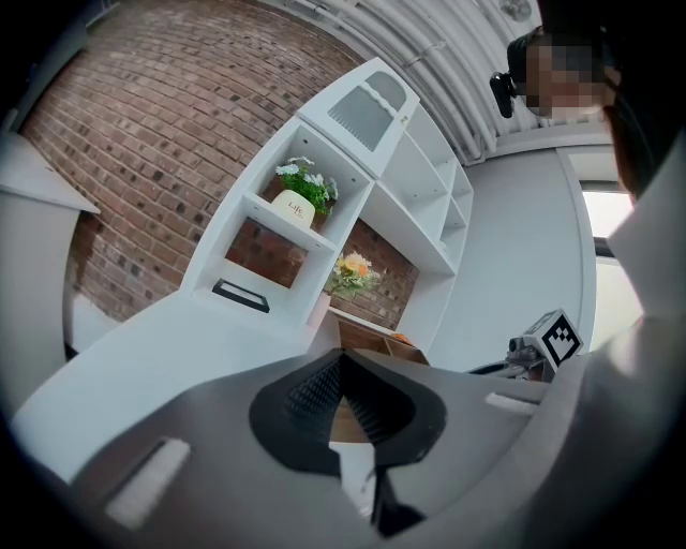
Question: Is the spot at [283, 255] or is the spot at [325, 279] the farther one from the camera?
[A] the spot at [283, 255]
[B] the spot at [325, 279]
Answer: A

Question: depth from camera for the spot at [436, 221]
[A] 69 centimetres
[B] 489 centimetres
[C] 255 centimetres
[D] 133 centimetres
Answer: A

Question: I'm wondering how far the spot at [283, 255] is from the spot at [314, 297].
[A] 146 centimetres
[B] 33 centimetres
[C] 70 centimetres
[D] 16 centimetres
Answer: B

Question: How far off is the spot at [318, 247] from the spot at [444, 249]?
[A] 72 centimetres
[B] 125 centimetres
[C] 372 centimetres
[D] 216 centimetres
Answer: A

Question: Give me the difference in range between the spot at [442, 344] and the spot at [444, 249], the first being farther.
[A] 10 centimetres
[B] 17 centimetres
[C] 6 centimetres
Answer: B

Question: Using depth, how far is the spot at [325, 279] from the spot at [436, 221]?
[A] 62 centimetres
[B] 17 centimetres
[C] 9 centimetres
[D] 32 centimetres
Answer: A

